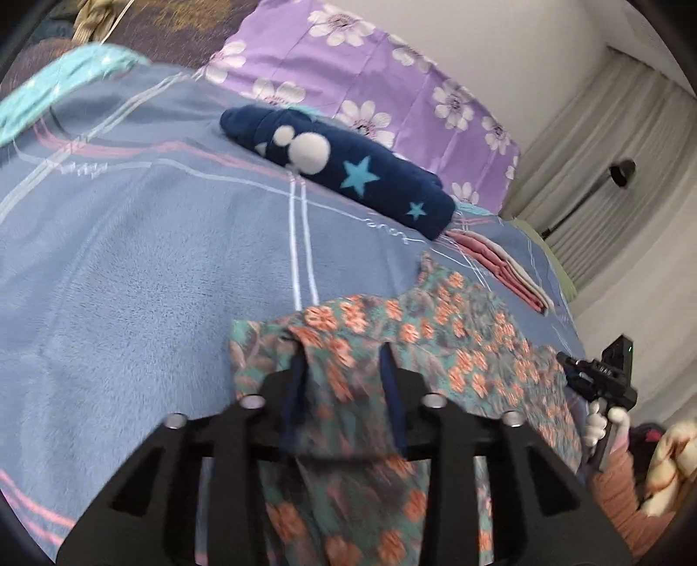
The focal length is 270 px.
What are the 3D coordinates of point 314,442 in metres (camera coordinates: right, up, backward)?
(-0.014, -0.070, -0.103)

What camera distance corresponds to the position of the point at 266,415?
7.3 cm

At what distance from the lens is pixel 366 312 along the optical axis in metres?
0.189

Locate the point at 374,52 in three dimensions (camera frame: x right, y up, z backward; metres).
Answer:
(0.108, 0.859, -0.722)

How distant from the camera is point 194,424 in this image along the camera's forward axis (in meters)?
0.066

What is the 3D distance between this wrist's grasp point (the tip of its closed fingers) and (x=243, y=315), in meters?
0.059

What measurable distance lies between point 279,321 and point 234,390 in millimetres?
48

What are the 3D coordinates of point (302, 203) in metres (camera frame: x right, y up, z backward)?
(-0.042, 0.078, -0.252)

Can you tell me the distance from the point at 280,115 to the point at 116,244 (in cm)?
31.3

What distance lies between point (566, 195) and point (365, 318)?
5.324 ft

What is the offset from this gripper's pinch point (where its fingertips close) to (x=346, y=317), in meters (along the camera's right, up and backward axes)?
(0.001, 0.012, -0.044)

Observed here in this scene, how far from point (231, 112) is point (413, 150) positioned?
0.799m

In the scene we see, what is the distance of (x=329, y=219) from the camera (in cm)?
25.4

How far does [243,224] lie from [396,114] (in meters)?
0.933

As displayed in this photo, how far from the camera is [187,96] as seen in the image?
0.334m

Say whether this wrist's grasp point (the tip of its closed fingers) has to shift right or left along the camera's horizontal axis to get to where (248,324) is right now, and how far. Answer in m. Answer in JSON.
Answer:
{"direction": "left", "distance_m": 0.051}

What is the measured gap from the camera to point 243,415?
0.070 meters

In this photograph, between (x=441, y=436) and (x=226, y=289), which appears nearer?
(x=441, y=436)

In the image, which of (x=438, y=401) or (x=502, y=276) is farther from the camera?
(x=502, y=276)

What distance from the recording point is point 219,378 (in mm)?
112

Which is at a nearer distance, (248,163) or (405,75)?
(248,163)

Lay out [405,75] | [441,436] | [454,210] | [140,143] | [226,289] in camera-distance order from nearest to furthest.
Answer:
[441,436] → [226,289] → [140,143] → [454,210] → [405,75]

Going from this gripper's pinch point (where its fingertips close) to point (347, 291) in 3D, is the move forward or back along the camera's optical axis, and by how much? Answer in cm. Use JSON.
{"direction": "forward", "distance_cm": 7.0}

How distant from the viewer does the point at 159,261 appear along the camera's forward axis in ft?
0.435

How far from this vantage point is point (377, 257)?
25.4 centimetres

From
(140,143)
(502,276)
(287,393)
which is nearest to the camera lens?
(287,393)

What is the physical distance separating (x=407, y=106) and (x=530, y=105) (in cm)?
97.9
